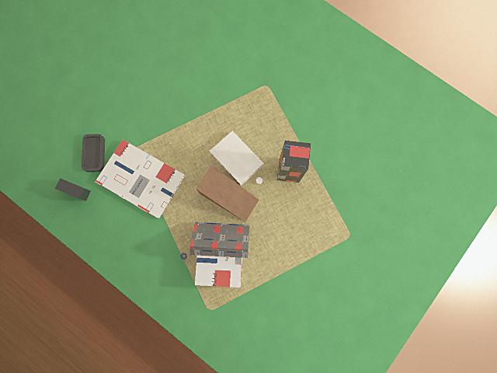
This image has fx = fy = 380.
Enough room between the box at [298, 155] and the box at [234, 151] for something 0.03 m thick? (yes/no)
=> yes
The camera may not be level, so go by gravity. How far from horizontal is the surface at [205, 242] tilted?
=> approx. 43 degrees
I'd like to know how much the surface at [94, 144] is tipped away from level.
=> approx. 0 degrees
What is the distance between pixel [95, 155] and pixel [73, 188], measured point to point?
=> approx. 0.12 m
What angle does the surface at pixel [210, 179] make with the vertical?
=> approx. 58 degrees
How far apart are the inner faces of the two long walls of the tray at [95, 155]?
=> approx. 0.04 m
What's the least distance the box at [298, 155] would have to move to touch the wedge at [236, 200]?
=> approx. 0.07 m
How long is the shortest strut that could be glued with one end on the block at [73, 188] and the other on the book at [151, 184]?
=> approx. 0.03 m
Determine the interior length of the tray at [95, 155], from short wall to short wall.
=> approx. 0.09 m
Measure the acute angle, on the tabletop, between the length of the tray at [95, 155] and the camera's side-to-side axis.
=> approx. 88 degrees
